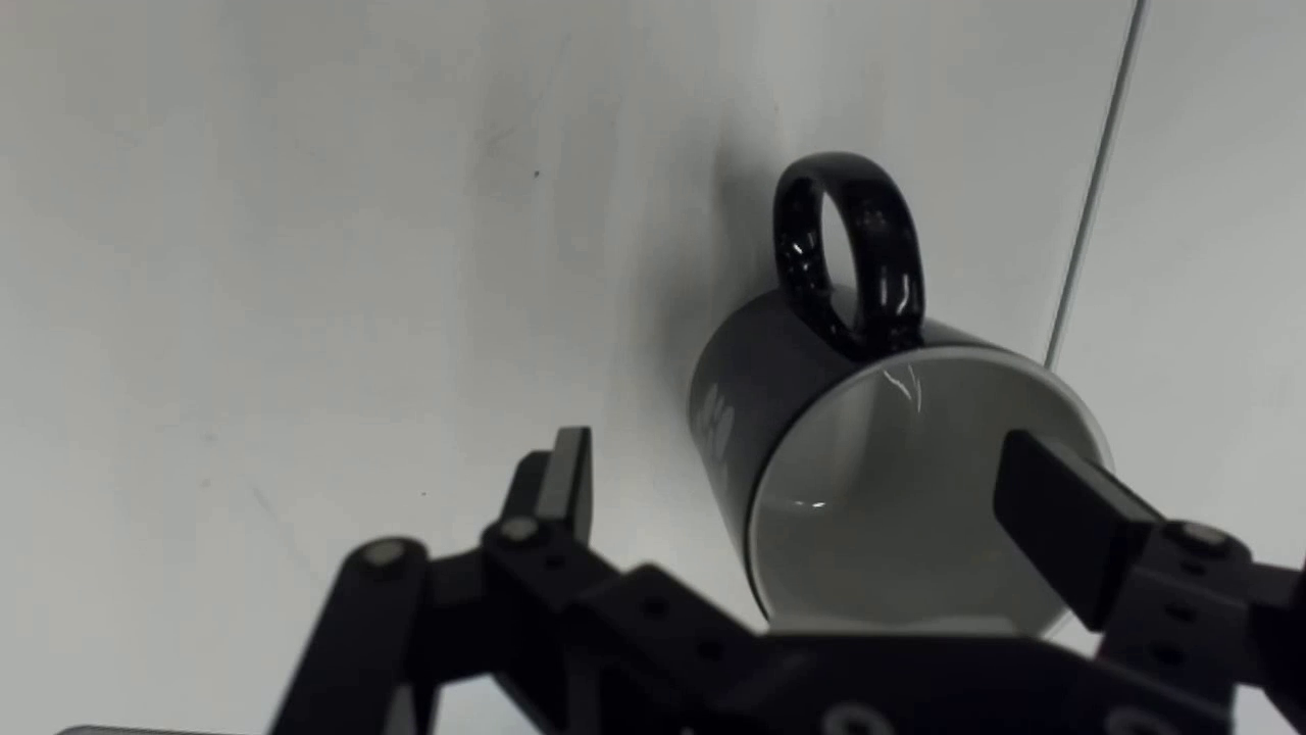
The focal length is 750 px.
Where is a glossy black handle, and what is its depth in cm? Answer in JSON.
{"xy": [837, 175], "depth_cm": 17.5}
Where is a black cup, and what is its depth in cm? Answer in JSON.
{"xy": [854, 417], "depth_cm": 25.6}
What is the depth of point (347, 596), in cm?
9.9
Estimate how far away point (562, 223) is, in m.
0.237
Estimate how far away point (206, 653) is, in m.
0.263
